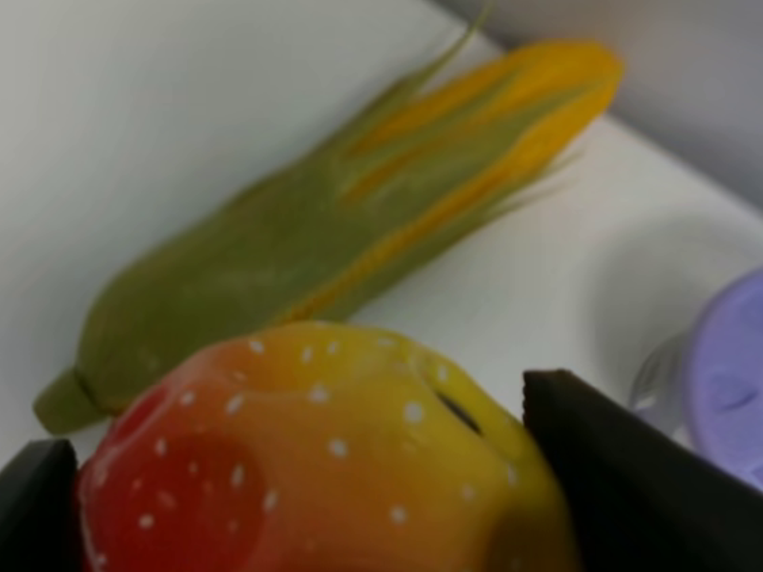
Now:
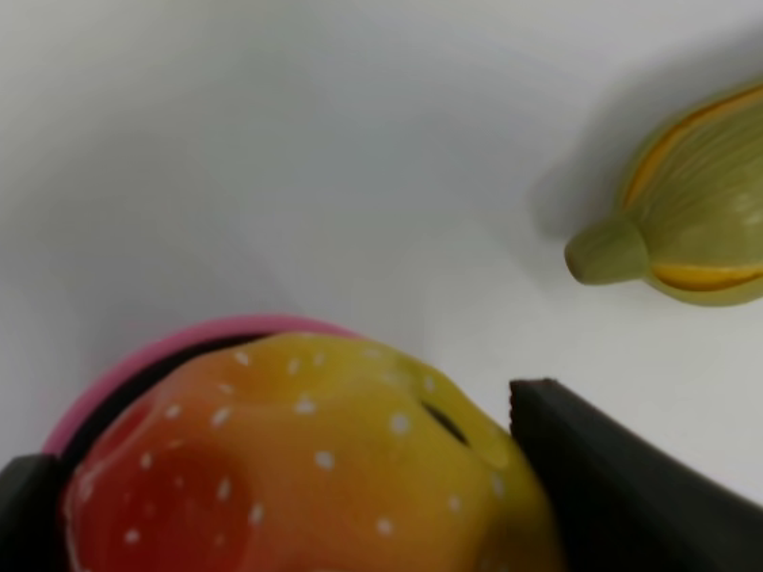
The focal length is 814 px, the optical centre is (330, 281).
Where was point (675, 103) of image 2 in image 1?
[132, 255]
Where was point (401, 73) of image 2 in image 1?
out of view
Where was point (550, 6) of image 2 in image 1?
[9, 202]
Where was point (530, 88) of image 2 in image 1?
out of view
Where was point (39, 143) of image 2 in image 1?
out of view
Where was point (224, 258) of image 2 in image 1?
out of view
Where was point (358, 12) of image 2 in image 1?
out of view
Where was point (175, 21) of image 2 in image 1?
out of view
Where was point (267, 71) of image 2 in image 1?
out of view
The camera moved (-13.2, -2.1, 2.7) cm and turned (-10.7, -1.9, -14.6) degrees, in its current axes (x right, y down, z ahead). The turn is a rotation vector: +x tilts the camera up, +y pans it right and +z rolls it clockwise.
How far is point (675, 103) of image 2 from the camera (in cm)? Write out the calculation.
In image 1: (132, 255)
Lens distortion: small
Corrected for the turn = (132, 255) rotated by (10.7, 1.9, 14.6) degrees = (188, 55)
Disparity in x = 188 − 675 = -487 px
Pixels from centre = 188 − 330 = -142 px
Depth = (focal length × move right − pixels from centre × move ahead) ÷ disparity = (814 × (-13.2) − (-142) × 2.7) ÷ (-487) = (-10744.8 − (-383.4)) ÷ (-487) = -10361.4 ÷ (-487) = 21.3 cm
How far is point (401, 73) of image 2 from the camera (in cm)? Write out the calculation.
In image 1: out of view, so can't triangulate
Depth by eye ≈ 20.9 cm
